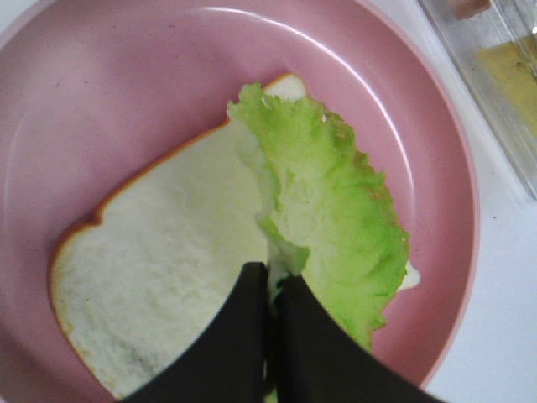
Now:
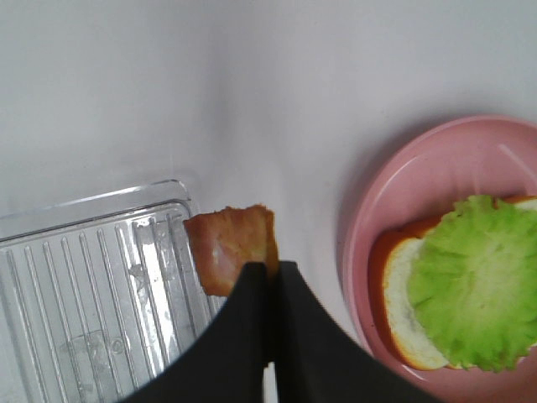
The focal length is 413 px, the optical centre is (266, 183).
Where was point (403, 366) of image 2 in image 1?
out of view
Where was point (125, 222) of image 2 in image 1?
out of view
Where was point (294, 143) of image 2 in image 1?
out of view
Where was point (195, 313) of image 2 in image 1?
out of view
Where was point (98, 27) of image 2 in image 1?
out of view
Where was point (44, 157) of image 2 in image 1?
out of view
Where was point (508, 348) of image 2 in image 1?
hidden
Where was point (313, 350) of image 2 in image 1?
on the gripper
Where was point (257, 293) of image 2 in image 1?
on the gripper
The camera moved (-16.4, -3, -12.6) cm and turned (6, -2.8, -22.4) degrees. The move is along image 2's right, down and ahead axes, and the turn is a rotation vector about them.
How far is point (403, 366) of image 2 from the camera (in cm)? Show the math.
In image 1: out of view, so can't triangulate
Depth by eye ≈ 28.9 cm
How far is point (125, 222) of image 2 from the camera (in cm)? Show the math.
In image 1: out of view, so can't triangulate
Depth by eye ≈ 27.2 cm
